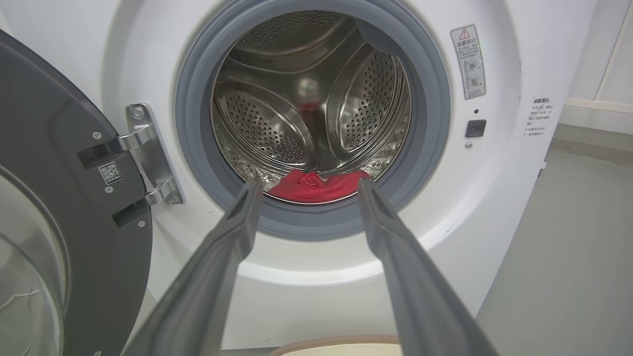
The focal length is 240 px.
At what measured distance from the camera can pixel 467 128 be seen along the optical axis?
1.003ft

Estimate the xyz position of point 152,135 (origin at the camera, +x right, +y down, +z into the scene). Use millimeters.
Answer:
(-199, -44, 296)

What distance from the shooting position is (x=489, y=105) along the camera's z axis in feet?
0.96

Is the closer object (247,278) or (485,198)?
(485,198)

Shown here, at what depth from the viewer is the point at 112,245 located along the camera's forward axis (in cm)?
26.2

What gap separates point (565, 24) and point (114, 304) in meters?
0.58

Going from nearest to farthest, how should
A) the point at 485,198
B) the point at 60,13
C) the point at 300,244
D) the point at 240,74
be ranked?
the point at 60,13, the point at 485,198, the point at 300,244, the point at 240,74

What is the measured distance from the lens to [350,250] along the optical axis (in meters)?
0.40

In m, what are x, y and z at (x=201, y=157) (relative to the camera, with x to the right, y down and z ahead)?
(-0.147, -0.018, 0.317)

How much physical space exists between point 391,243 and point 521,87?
1.010ft

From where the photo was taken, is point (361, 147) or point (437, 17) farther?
point (361, 147)

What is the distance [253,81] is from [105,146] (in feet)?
1.47

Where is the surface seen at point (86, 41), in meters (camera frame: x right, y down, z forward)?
(-0.229, -0.131, 0.232)

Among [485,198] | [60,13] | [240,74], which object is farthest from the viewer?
[240,74]

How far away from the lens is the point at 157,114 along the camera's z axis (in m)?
0.29

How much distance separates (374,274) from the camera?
1.321 feet

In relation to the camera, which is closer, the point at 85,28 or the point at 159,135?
the point at 85,28

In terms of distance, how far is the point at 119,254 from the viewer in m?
0.27

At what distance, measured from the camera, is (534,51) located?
245 millimetres

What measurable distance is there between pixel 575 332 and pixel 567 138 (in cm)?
108.3

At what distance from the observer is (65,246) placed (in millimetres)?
224

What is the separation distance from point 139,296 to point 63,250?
0.11 metres

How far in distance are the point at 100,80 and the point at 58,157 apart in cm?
9.3
